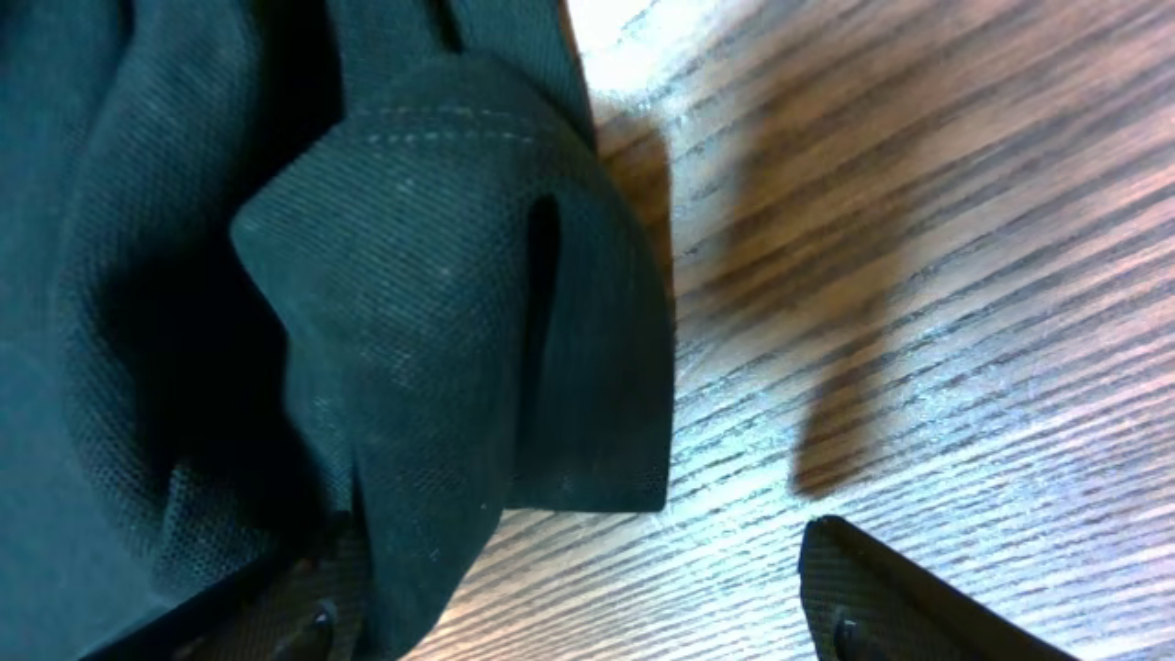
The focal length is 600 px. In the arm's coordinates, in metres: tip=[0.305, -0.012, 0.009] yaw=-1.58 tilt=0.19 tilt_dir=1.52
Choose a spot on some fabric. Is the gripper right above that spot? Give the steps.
Fabric: at (336, 311)
Going straight down, the gripper lands at: (595, 493)
Gap right in the image ~ -0.029 m
Gap up in the image ~ 0.042 m
Image right, in the arm's axes = (cos(yaw), sin(yaw)) = (cos(-1.58), sin(-1.58)) = (-0.009, -1.000)
Image up, in the arm's axes = (-sin(yaw), cos(yaw)) = (1.000, -0.009)
Move = gap right * image right + gap up * image up = -0.029 * (-0.009, -1.000) + 0.042 * (1.000, -0.009) = (0.042, 0.029) m
Goal = tip + move = (0.305, -0.012) + (0.042, 0.029) = (0.347, 0.017) m
Length of the move = sqrt(0.042**2 + 0.029**2) = 0.051 m
Lined up (within 0.02 m)? 0.051 >= 0.02, so no
